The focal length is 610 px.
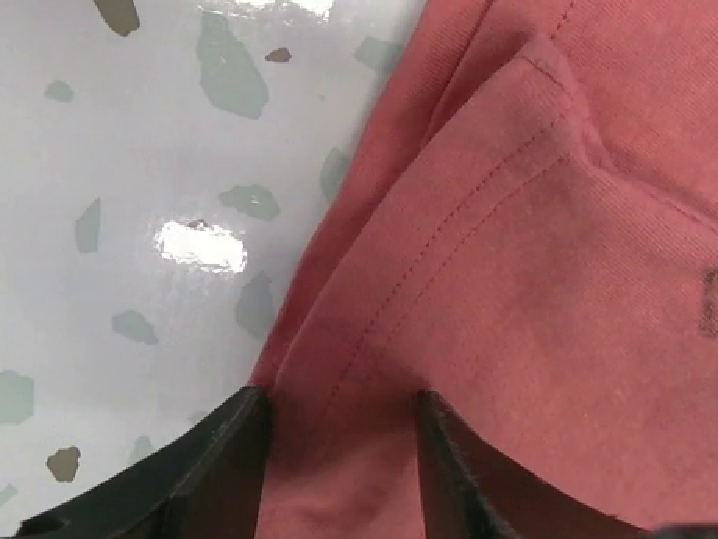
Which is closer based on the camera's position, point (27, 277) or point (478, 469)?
point (478, 469)

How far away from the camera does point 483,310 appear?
13.8 cm

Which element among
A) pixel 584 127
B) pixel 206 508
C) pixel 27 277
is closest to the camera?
pixel 206 508

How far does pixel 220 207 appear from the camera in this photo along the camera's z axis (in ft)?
0.460

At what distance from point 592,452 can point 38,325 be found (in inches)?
5.62

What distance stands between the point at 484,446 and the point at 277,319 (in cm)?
6.4

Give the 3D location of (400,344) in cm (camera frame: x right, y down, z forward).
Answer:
(0.9, 1.7, 13.8)

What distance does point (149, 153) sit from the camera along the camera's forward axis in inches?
5.38

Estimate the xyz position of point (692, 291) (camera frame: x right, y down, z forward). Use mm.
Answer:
(75, 5, 134)

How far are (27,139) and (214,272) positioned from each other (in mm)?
50

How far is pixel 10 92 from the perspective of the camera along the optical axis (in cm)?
13.3

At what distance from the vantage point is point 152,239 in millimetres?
143

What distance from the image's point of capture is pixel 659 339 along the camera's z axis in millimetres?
139

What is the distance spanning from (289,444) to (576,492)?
0.077 meters

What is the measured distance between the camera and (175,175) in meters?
0.138

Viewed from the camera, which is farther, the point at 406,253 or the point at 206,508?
the point at 406,253

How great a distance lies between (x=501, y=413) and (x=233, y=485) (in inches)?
2.89

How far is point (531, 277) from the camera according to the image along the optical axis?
13.6 centimetres

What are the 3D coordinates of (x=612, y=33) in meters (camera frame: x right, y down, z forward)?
(0.052, -0.048, 0.124)

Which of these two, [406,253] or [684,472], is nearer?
[406,253]

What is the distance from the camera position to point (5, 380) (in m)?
0.155

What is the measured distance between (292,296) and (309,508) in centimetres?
5.5

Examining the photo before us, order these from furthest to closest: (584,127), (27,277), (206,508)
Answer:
1. (27,277)
2. (584,127)
3. (206,508)
